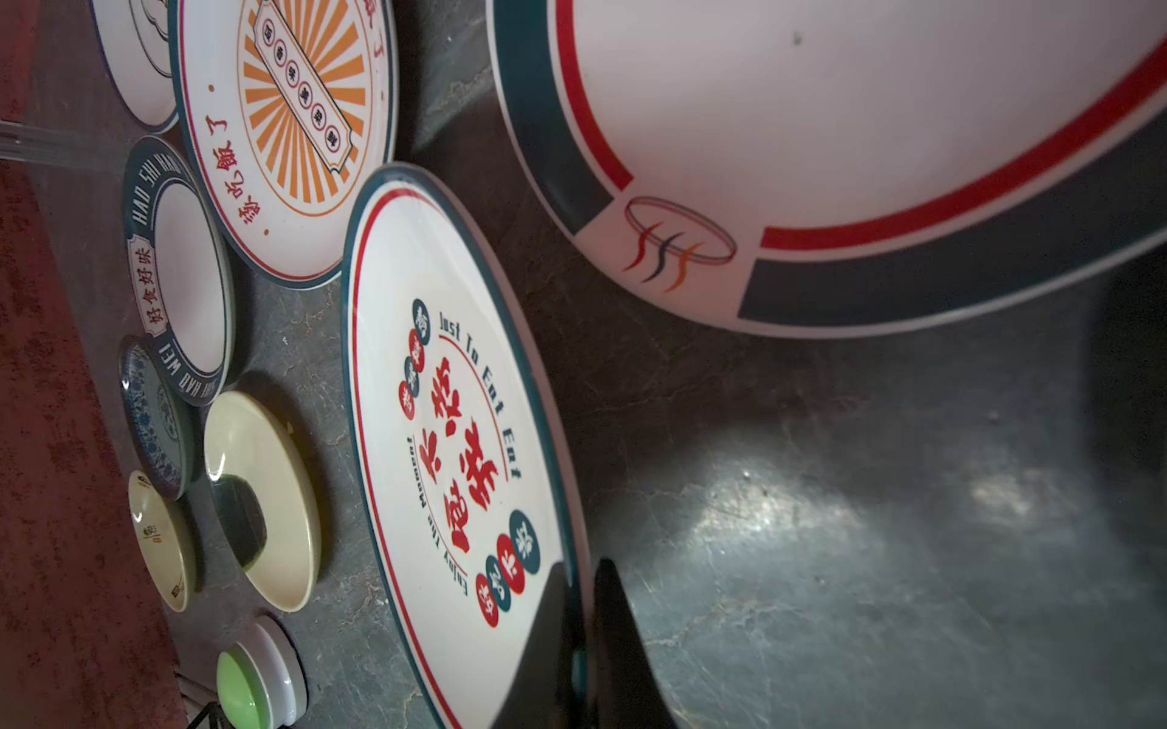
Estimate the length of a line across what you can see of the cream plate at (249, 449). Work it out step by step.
Actual size ≈ 14.7 cm
Edges: (225, 393), (307, 601)
Apparent size = √((307 − 225)² + (601 − 393)²) = 224 px
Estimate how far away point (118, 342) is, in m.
0.470
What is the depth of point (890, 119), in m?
0.094
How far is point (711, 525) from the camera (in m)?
0.139
